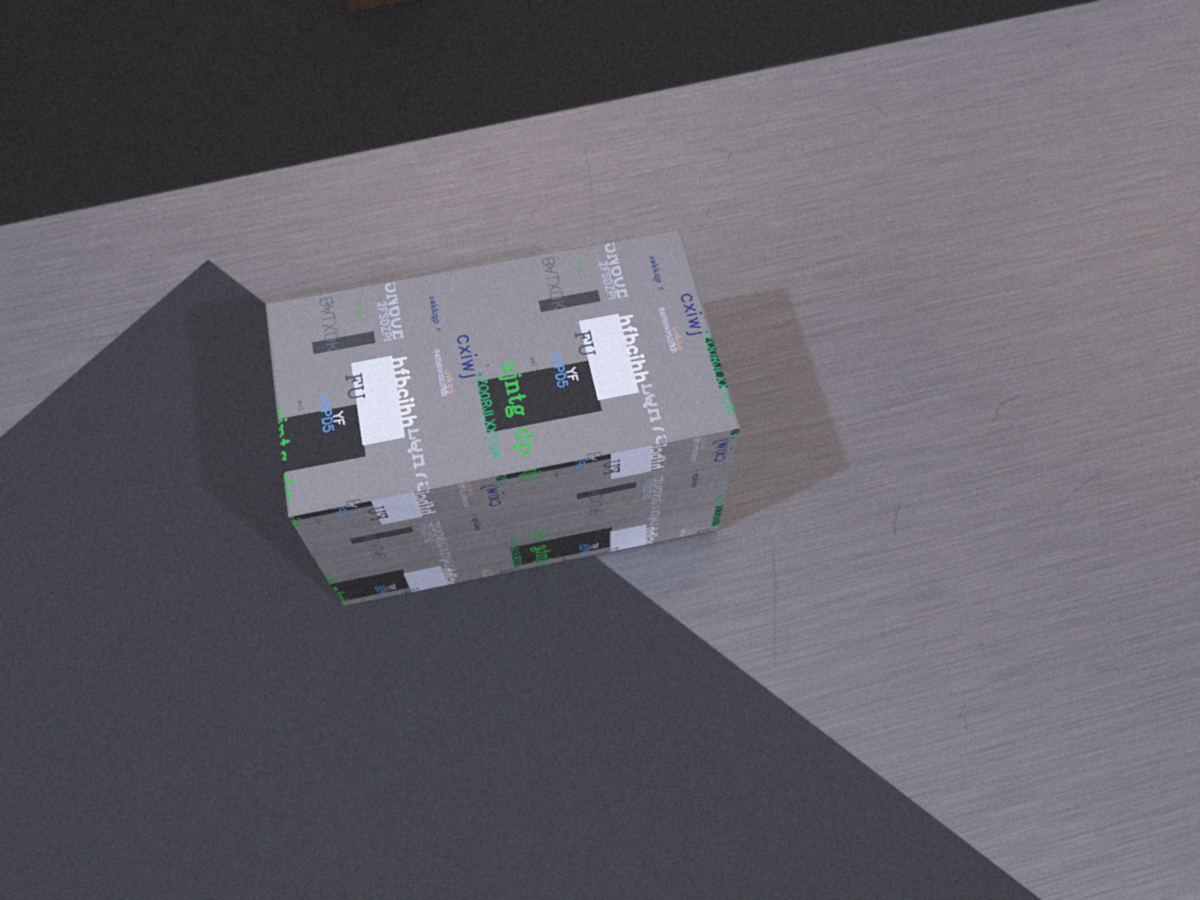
1. Taking the point at (646,272) as the closer one, how much farther is the point at (784,449) in inches? Format: JSON
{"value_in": 2.3}
2. Taking the box located at (501,416) as the closer one, how much farther is the point at (1140,51) in inches? Format: JSON
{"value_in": 6.2}
3. Check whether the distance from the camera to the point at (873,696) exceeds 6 in. Format: JSON
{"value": true}
4. Can you tell how far the point at (273,466) is from the camera in inches? Format: JSON
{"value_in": 15.7}
5. I'm checking: the point at (679,388) further than 5 in from the camera? Format: JSON
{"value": true}
6. Please report the distance between the lens and the point at (605,430). Report lengths in inches. Format: JSON
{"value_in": 12.7}
